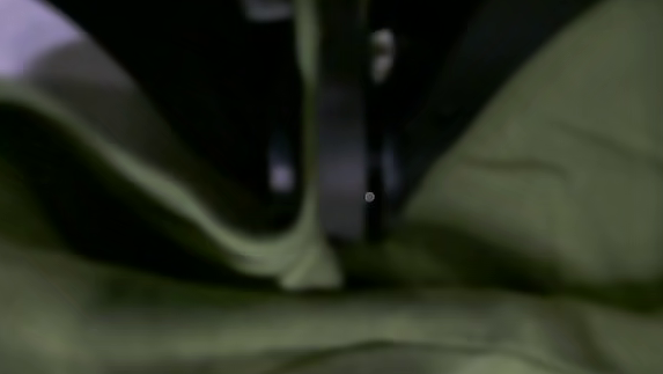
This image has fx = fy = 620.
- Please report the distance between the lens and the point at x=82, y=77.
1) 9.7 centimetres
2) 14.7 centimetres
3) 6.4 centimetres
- 2)
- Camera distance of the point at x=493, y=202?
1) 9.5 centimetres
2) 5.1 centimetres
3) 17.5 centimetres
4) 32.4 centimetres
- 3)
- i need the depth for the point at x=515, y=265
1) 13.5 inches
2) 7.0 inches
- 2)
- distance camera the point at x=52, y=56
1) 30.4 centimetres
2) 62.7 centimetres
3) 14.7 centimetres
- 3)
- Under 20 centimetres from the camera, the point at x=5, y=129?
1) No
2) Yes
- 2)
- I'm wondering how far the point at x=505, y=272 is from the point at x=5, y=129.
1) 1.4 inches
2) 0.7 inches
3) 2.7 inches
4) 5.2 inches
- 4)
